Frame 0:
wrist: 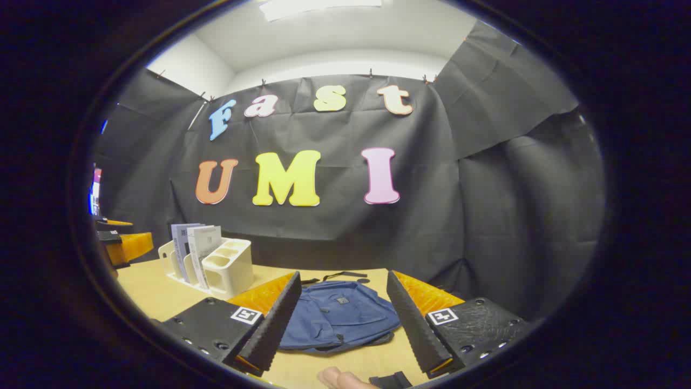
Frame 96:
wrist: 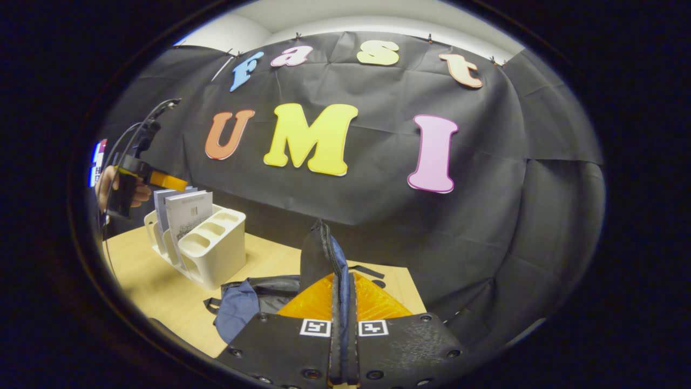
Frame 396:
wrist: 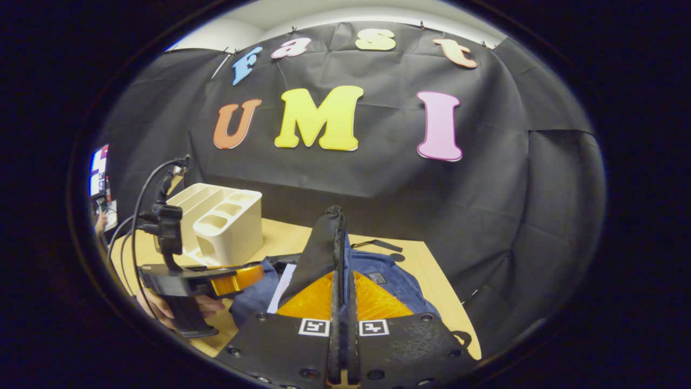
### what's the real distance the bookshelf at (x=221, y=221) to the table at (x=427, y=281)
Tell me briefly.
Looks like 62.2 centimeters.

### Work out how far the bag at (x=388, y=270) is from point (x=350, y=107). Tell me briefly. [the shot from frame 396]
Just about 62.7 centimeters.

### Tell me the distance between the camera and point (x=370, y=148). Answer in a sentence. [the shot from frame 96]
The depth is 56.7 centimeters.

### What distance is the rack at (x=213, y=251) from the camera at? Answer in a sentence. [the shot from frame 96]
The depth is 33.7 centimeters.

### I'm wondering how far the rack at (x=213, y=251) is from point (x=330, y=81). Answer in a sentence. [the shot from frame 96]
The distance is about 80.4 centimeters.

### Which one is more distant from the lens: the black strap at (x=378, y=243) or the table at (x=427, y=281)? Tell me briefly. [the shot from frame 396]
The black strap, by depth.

